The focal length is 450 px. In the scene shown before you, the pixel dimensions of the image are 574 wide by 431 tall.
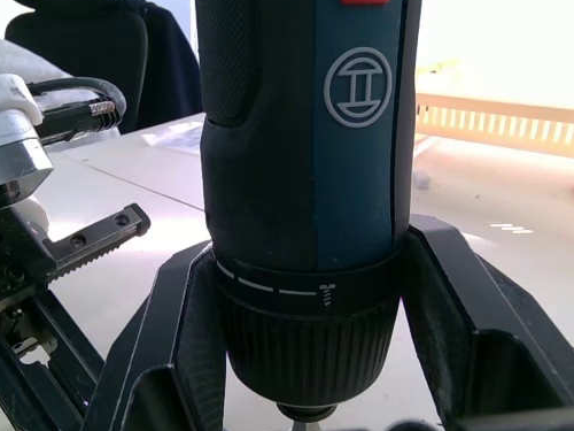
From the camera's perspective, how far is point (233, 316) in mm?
83

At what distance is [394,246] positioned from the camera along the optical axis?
3.13 inches

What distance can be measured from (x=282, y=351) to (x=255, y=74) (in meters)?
0.048

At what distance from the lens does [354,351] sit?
0.276ft

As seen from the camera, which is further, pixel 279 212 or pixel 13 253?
pixel 13 253

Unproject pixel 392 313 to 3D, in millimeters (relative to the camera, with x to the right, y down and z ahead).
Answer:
(20, 19, 89)

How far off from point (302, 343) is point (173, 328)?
0.083ft

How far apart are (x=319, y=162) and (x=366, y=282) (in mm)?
23

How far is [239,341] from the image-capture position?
0.086 m

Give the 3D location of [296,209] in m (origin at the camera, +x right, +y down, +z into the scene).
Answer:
(0.001, -0.001, 0.070)

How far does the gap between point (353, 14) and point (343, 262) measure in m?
0.037

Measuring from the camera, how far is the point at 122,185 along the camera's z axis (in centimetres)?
48.6

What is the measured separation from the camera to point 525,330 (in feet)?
0.204

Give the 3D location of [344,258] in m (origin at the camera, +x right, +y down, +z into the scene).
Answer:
(0.009, 0.007, 0.074)

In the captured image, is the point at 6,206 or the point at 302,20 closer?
the point at 302,20

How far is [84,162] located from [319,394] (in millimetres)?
542

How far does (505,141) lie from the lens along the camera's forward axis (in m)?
0.454

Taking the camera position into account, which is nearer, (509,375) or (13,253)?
(509,375)

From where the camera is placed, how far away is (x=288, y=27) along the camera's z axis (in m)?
0.062

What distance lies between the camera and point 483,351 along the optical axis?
0.062 m
